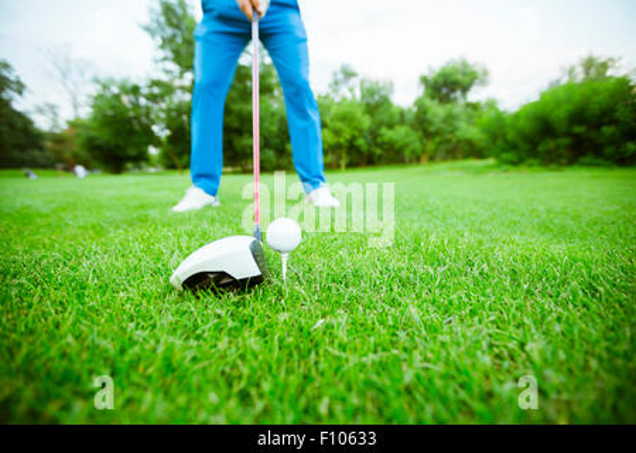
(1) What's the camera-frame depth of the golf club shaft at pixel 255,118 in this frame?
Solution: around 1.01 m
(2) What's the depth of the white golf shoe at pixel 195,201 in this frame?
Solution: around 1.52 m
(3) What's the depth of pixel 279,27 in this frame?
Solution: around 1.41 m
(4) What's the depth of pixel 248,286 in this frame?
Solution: around 0.72 m
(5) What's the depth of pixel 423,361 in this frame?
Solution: around 0.56 m
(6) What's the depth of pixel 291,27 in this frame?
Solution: around 1.43 m
